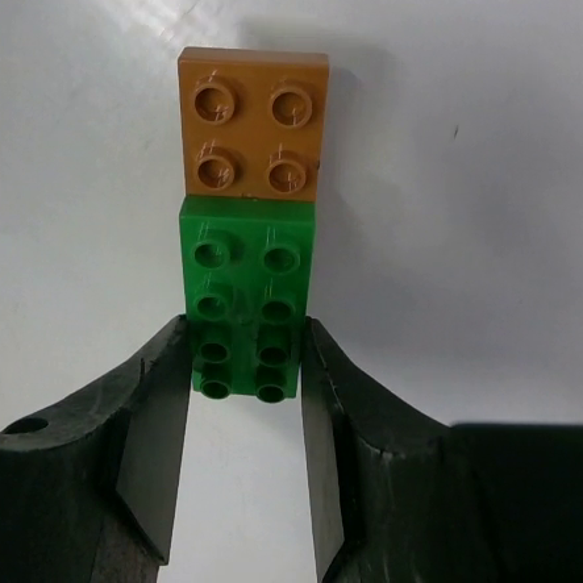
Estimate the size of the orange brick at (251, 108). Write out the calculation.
True size ~ 3.2 cm
Edge pixels: (246, 198), (255, 51)
Size in pixels = sqrt((255 - 246)**2 + (198 - 51)**2) = 147 px
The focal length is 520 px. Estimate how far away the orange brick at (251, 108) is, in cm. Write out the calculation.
Distance from the camera = focal length * true size / size in pixels = 520 * 3.2 / 147 = 11.3 cm
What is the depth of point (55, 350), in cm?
19.5
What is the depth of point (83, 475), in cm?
6.0
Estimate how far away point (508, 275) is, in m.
0.146
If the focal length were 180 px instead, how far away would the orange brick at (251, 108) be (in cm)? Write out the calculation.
Distance from the camera = focal length * true size / size in pixels = 180 * 3.2 / 147 = 3.9 cm
